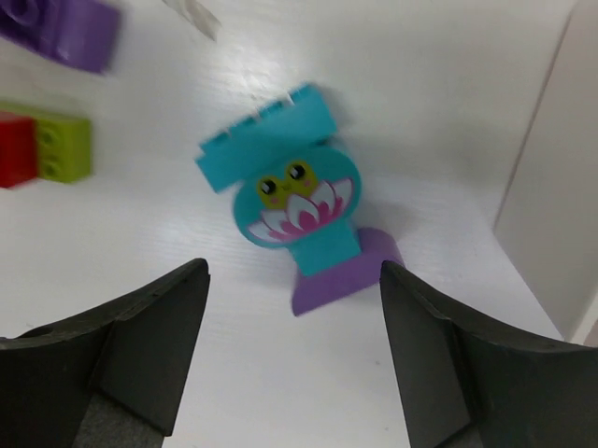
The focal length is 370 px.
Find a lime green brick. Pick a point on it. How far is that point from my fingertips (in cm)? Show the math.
Where the fingertips would meet: pixel (292, 268), depth ≈ 14.9 cm
Lime green brick: pixel (63, 134), depth ≈ 17.6 cm
Ahead = object depth − fingertip depth = 17.6 − 14.9 = 2.7 cm
Right of the fingertips ≈ -11.3 cm
Down from the fingertips ≈ -6.1 cm
Total distance = √(ahead² + right² + down²) = √(2.7² + (-11.3)² + (-6.1)²) = 13.1 cm
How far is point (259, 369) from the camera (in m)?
0.249
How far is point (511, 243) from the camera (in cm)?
17.8
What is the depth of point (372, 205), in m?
0.202
